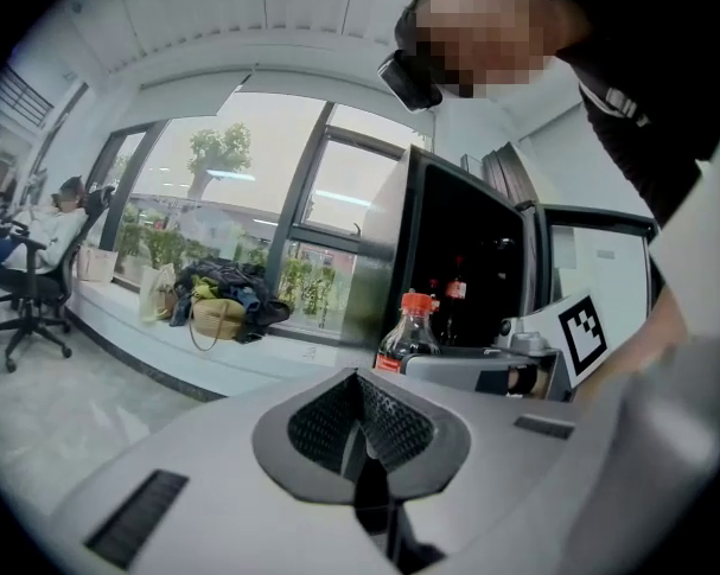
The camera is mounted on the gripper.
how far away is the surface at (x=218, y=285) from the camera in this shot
27.9 inches
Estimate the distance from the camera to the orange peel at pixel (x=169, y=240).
no orange peel visible
